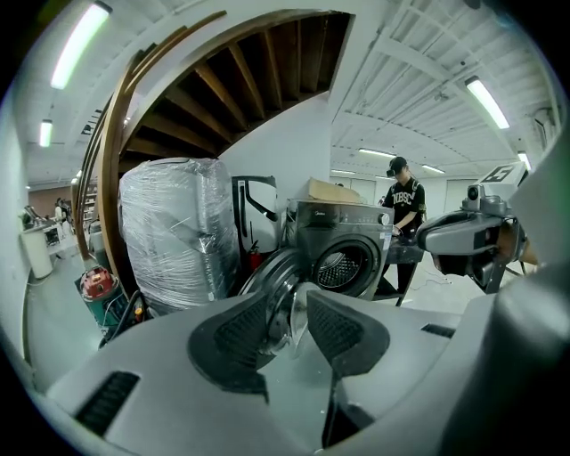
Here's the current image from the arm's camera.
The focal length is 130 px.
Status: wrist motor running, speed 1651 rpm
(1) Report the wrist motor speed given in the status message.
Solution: 1651 rpm
(2) How far do you reckon the point at (204, 278) is from the spot at pixel (405, 209)? Answer in meters.
Solution: 1.712 metres.
(3) Where along the depth axis is the door at pixel (267, 271), counting from the camera? Answer in meters.
Solution: 0.338 metres.
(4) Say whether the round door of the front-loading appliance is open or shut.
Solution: The round door is open.
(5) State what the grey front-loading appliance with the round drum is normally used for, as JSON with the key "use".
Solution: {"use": "washing clothes"}
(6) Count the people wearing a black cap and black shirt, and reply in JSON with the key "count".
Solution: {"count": 1}
(7) Is distance camera to the machine at pixel (344, 240) smaller than 1 metre? Reply YES or NO.
Solution: YES.
(8) Judge whether the point at (383, 118) lies more than 0.9 metres away from the camera. Reply YES or NO.
Solution: YES.
